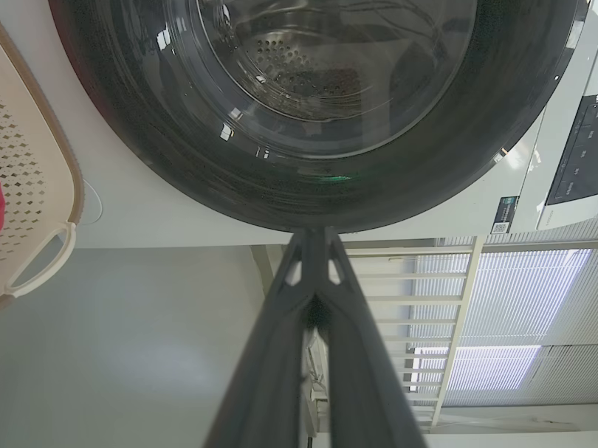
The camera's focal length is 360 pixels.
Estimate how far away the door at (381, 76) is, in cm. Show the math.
Actual span ≈ 46.9 cm
Endpoints: (79, 76), (556, 76)
Apparent span = 556 - 79 = 477 px
Depth = focal length * actual span / apparent span = 360 * 46.9 / 477 = 35.4 cm
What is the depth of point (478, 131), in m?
0.386
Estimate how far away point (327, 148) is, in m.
0.445
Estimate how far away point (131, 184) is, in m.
0.490
